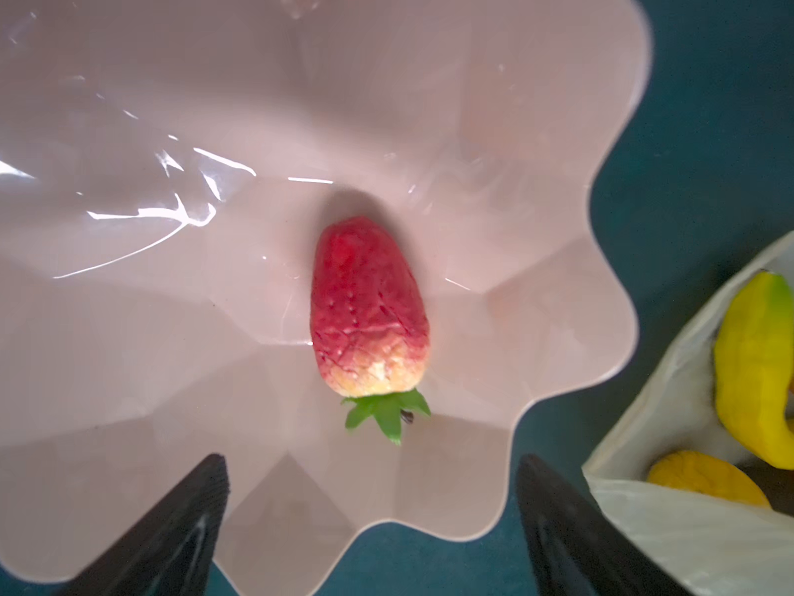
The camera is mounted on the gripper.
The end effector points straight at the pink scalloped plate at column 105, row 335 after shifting 4.4 in to the left and 0.4 in up.
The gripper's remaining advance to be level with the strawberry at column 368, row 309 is 2.0 in.
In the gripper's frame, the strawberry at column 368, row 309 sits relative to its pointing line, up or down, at 0.9 in up.
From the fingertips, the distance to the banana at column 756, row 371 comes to 10.3 in.
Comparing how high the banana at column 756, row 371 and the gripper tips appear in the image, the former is higher.
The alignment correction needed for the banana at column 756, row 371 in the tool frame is 9.3 in to the right and 1.8 in down.
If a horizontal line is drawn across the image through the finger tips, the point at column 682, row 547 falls below it.
